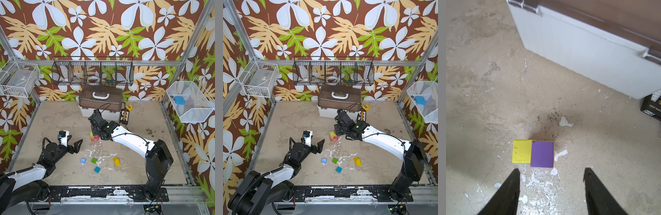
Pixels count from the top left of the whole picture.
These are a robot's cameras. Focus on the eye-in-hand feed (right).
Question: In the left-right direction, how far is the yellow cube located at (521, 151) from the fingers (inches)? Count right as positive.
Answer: -1.6

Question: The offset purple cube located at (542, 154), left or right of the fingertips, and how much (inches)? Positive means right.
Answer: -0.4

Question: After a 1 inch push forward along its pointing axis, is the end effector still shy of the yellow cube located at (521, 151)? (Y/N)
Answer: Y.

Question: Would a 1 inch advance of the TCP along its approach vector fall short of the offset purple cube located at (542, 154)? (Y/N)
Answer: Y.

